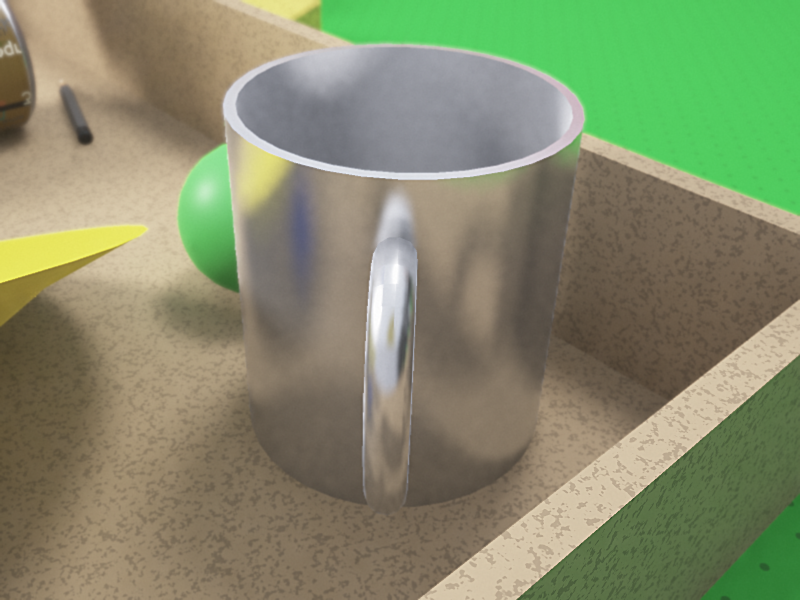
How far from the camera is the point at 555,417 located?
27.2 centimetres

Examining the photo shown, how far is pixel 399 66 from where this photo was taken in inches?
10.21

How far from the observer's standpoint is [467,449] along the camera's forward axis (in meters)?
0.233

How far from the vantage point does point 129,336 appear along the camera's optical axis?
300mm

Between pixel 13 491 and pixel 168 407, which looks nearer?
pixel 13 491

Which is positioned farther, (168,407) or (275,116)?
(168,407)

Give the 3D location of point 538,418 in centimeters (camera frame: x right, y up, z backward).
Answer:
(4.4, -3.7, -27.2)

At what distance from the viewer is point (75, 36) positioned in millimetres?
516

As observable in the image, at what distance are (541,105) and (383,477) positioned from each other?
117 millimetres

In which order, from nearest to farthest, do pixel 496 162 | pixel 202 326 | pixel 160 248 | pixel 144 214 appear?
pixel 496 162, pixel 202 326, pixel 160 248, pixel 144 214

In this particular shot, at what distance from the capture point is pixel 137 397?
27.4 centimetres

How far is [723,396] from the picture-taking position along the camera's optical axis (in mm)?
171

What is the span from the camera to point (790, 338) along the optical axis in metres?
0.188

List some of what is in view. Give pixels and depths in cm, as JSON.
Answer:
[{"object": "mug", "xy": [397, 221], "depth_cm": 18.9}]

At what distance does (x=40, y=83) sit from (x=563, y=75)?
1.029 ft

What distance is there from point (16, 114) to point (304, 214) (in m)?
0.287

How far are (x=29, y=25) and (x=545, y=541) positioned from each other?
544mm

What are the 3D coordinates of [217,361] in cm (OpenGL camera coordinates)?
(-6.1, -2.1, -29.0)
